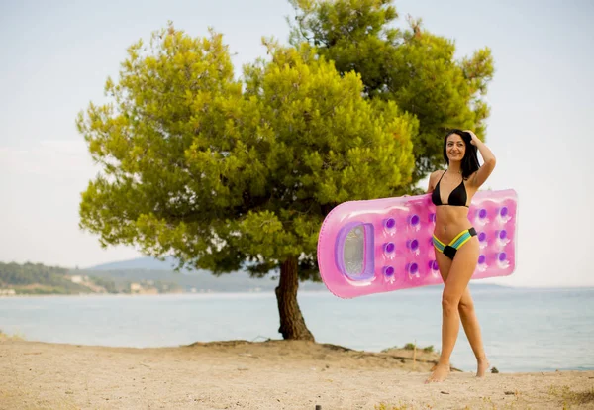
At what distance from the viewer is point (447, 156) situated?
6.22 meters

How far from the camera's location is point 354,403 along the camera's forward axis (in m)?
5.25

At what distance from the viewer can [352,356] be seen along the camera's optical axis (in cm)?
1022

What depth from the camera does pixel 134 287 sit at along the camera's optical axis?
5069 centimetres

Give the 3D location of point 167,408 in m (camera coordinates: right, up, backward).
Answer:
(-1.05, -1.65, -5.43)

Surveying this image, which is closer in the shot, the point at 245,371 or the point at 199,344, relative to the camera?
the point at 245,371

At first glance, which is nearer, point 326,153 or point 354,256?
point 354,256

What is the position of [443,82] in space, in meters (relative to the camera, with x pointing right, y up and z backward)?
(2.23, 1.87, -10.23)

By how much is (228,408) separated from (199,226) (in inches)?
200

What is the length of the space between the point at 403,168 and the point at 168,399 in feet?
16.1

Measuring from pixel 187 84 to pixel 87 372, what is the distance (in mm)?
4565

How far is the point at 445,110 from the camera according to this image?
10328 millimetres

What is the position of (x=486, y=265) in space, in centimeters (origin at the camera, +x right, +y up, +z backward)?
(198, -63, -697)

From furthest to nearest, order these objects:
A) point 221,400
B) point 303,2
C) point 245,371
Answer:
1. point 303,2
2. point 245,371
3. point 221,400

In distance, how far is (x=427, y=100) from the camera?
10477 mm

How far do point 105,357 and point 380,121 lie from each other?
4.86 metres

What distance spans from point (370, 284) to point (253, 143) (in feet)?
13.0

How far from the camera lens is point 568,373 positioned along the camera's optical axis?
6711 mm

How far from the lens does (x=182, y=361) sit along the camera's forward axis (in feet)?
28.5

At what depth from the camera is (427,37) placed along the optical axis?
10867mm

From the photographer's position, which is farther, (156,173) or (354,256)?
(156,173)

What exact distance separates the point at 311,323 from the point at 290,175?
23.2m

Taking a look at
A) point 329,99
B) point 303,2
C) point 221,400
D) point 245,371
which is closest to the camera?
point 221,400
